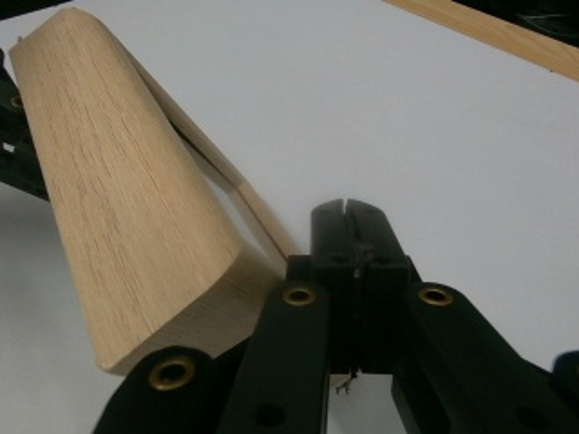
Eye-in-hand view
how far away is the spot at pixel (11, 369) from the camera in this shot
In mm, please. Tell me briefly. Maybe 178mm.
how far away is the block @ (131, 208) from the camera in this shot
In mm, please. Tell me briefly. Maybe 77mm.
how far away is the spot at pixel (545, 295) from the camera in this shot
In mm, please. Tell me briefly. Maybe 188mm.
